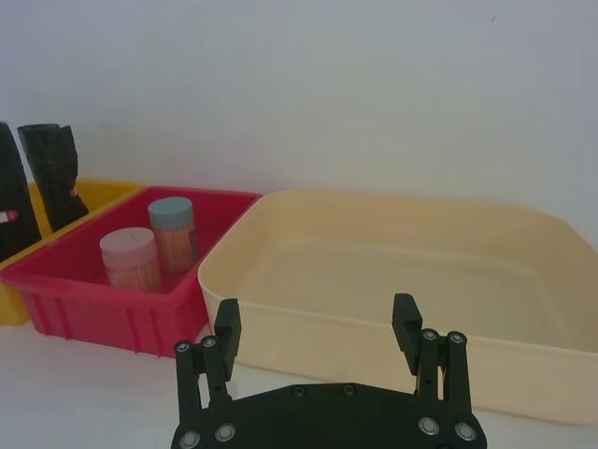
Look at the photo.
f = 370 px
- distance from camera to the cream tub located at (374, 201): 46 centimeters
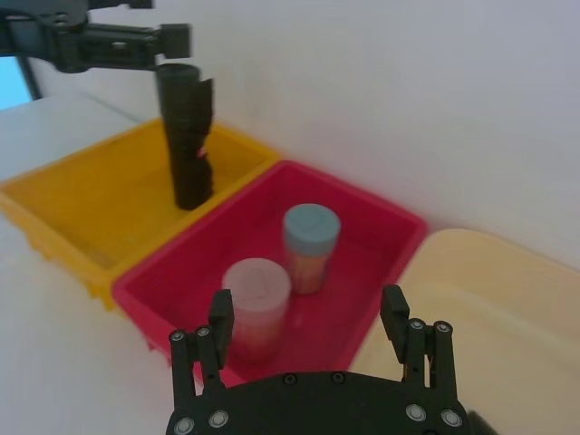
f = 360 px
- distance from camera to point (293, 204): 44 centimeters
